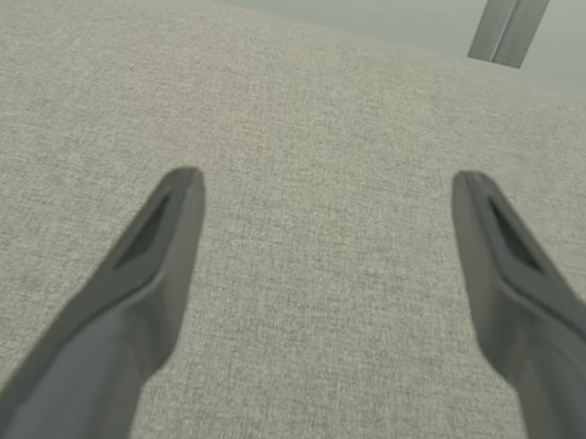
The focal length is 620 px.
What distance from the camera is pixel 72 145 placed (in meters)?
0.298

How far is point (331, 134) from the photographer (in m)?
0.342

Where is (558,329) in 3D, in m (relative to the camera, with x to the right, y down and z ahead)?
(0.032, 0.013, 0.075)

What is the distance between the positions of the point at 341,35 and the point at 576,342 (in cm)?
43.9

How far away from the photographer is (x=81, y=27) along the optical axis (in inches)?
15.99

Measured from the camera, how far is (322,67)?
0.414 metres

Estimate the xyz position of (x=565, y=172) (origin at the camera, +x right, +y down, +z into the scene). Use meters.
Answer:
(0.161, -0.028, 0.358)

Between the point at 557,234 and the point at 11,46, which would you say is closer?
the point at 557,234

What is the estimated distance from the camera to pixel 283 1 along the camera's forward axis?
78.9cm

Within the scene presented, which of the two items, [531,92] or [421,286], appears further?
[531,92]

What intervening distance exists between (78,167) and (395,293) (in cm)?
15.5

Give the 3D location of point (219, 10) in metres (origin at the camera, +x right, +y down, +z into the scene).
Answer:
(-0.059, -0.169, 0.483)

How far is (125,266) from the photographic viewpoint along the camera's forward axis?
0.275 ft

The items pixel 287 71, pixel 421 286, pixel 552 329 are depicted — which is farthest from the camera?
pixel 287 71

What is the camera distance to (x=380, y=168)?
32.5cm

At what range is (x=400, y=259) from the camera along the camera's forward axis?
0.911ft

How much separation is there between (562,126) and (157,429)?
329 mm

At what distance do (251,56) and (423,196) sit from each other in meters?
0.165

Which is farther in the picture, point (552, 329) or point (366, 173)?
point (366, 173)

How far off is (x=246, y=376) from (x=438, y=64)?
0.327 metres

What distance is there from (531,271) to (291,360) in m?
0.159

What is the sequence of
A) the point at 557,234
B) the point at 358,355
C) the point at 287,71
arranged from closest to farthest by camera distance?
the point at 358,355 < the point at 557,234 < the point at 287,71

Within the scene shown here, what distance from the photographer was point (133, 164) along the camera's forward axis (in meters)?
0.295
